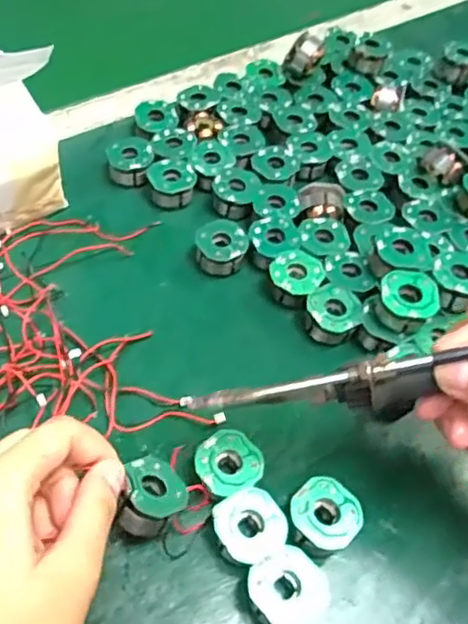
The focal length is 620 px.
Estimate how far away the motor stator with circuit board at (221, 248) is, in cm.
39.2
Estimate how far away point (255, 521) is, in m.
0.280
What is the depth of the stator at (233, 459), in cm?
30.8
